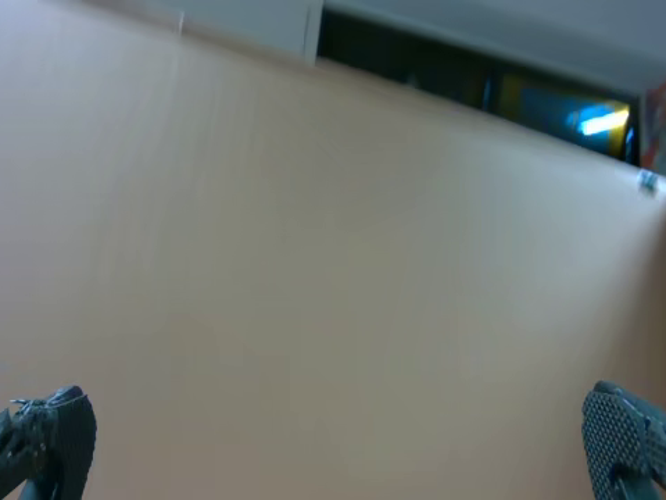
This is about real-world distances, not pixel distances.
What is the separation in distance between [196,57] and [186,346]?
41.9cm

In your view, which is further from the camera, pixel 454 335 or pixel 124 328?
pixel 454 335

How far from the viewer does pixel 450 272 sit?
0.752 meters

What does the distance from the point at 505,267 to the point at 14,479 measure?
0.800 metres

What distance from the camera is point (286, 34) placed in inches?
36.26

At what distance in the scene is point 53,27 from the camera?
616mm

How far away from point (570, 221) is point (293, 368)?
587 millimetres

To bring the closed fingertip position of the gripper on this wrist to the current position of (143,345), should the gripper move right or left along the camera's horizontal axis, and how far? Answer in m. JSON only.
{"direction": "left", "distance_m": 0.255}

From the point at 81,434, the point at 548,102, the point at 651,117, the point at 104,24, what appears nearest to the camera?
the point at 81,434

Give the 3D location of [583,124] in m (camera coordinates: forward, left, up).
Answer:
(1.605, -0.915, 0.459)

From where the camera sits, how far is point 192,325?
628 millimetres

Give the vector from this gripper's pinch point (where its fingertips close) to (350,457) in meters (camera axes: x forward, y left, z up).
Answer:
(0.578, -0.024, -0.278)

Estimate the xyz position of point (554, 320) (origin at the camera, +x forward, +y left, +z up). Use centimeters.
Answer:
(80.7, -40.5, -12.8)

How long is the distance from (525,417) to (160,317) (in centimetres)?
62.1

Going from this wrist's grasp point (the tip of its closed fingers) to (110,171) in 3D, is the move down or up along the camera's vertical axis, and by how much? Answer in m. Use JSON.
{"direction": "up", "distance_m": 0.140}

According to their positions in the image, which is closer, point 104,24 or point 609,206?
point 104,24

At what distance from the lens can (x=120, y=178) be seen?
621mm

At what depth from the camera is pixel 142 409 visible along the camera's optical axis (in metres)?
0.600

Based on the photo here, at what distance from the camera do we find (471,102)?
4.924ft

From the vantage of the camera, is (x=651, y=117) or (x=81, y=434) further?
(x=651, y=117)

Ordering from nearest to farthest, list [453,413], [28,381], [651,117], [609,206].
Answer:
[28,381] < [453,413] < [609,206] < [651,117]

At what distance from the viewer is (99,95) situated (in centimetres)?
62.5

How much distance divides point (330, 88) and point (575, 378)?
67.4cm

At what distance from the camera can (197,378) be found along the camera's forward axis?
0.623m

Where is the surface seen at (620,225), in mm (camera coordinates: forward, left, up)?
(877, -577, 49)

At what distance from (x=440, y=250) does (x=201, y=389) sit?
427 mm

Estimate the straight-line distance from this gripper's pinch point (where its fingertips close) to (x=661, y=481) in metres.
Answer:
0.056
